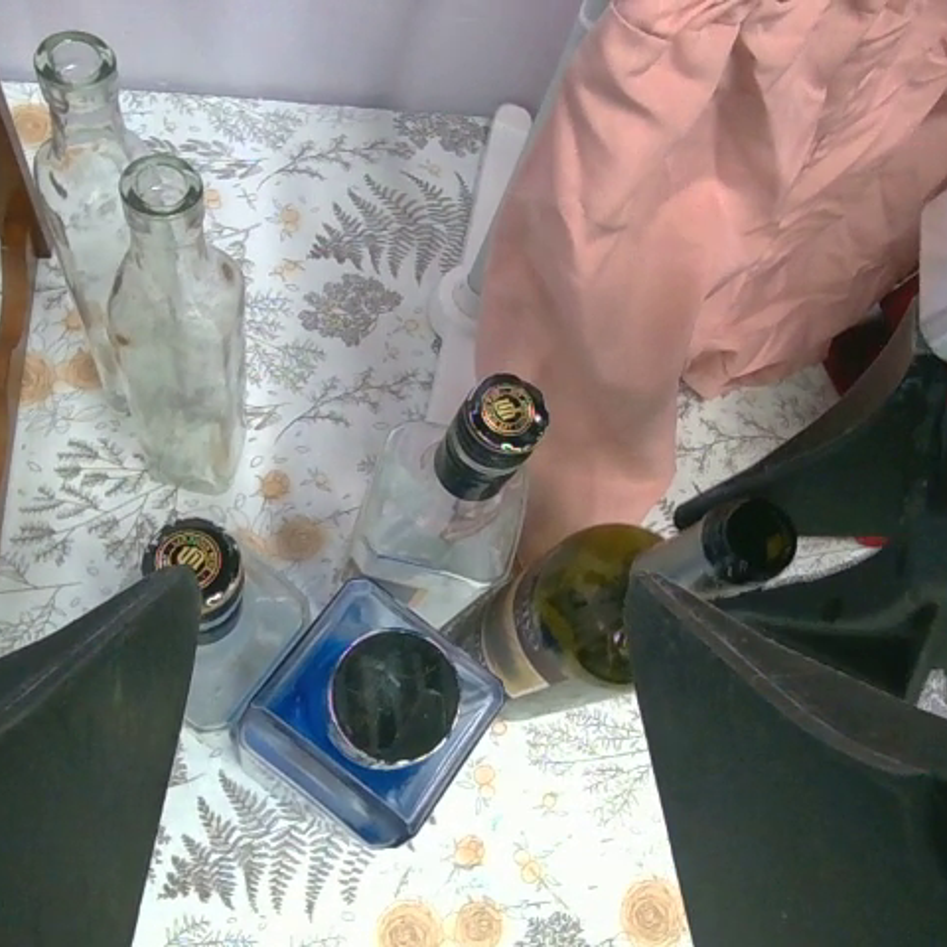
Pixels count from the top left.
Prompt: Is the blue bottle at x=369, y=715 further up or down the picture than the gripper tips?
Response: down

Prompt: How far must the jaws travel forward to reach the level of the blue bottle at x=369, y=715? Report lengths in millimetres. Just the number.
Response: 8

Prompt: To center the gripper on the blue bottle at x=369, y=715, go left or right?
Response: left

